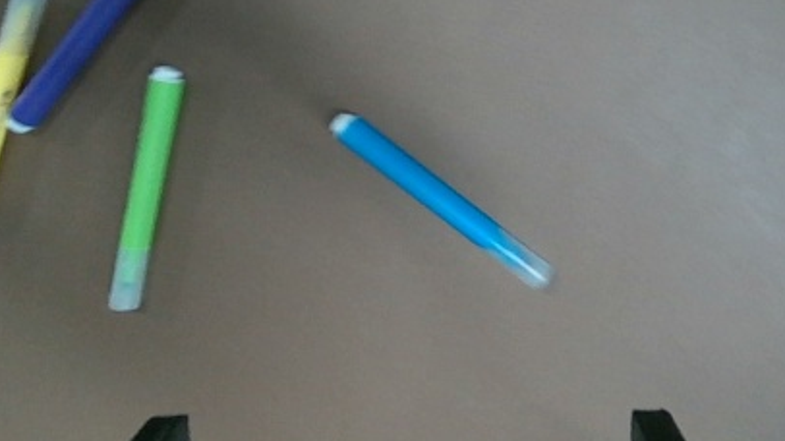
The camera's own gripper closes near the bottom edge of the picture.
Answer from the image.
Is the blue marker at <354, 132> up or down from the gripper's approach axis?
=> up
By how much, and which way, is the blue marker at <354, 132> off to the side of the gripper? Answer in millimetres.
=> left: 40 millimetres
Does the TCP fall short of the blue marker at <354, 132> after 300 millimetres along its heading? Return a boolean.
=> false
